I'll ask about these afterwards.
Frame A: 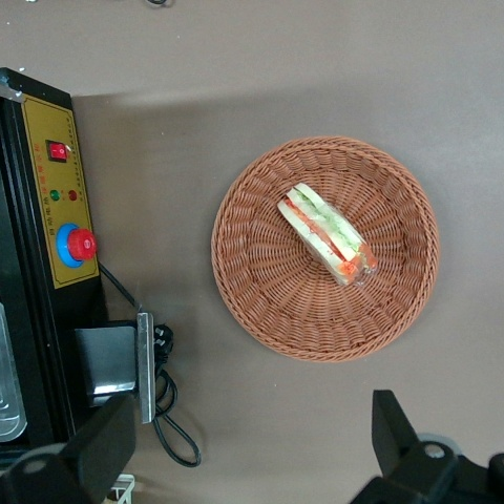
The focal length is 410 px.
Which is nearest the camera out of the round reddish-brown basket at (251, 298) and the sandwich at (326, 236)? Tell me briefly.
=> The sandwich is the nearer one.
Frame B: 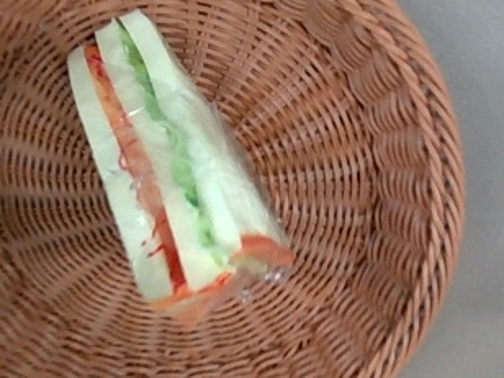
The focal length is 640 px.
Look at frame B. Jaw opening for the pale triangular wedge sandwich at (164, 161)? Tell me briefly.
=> About 60 millimetres across.
